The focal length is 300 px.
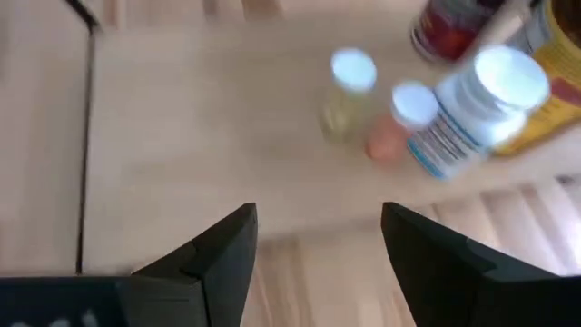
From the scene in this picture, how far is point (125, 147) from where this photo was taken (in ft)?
0.65

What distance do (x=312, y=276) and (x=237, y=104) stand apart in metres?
0.14

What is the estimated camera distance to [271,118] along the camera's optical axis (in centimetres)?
21.6

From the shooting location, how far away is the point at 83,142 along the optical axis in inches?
9.45

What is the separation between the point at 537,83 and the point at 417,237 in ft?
0.42

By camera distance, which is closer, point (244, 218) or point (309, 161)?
point (244, 218)

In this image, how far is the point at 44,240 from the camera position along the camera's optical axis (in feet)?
0.69

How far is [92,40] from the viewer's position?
0.753ft

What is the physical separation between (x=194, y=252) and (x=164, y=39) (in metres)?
0.23

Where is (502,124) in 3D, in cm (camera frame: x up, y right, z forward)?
(2.1, 10.9, 15.4)

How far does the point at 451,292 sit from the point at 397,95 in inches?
4.71

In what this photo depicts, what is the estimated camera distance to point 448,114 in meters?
0.17

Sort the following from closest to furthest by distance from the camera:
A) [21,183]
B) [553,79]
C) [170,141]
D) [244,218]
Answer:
[244,218] → [553,79] → [170,141] → [21,183]

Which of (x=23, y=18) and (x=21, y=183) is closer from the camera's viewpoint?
(x=21, y=183)

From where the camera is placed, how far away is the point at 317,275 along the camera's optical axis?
216 mm

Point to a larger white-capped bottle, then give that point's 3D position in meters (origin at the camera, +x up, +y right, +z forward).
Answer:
(495, 86), at (0.039, 0.100, 0.146)

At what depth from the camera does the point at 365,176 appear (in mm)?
203

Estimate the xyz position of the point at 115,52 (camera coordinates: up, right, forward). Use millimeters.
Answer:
(88, -141, 228)
